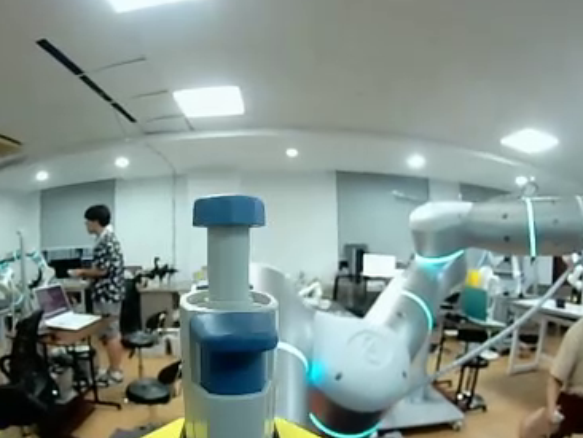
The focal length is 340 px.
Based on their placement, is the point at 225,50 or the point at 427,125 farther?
the point at 427,125

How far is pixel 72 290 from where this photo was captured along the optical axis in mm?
4014

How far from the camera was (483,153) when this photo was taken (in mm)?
4154

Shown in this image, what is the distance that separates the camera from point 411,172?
17.805ft

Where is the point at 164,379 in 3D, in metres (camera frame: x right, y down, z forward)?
(-0.664, 0.849, 1.559)

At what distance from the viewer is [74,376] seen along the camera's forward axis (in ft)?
6.736

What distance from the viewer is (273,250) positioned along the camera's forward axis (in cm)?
528.6

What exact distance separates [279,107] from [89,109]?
1852mm

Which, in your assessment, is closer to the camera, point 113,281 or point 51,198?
point 113,281

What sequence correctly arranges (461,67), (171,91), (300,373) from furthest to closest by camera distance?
(171,91), (461,67), (300,373)

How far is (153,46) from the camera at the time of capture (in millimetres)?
2020

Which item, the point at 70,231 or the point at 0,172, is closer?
the point at 0,172

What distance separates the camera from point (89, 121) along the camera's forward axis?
9.865 feet

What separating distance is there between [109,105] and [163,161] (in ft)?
6.170

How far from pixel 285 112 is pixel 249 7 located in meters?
1.750

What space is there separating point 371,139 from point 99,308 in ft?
11.314

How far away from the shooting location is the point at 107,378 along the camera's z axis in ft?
7.840

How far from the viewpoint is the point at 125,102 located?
109.72 inches

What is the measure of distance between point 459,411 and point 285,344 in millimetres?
2436

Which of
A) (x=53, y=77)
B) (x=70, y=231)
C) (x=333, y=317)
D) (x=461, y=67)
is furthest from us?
(x=70, y=231)

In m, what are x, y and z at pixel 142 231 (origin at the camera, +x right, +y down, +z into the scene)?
(-2.406, 0.149, 5.149)

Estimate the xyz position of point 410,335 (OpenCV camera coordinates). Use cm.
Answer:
(17.2, 15.2, 43.5)

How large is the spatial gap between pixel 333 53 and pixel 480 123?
6.608 feet
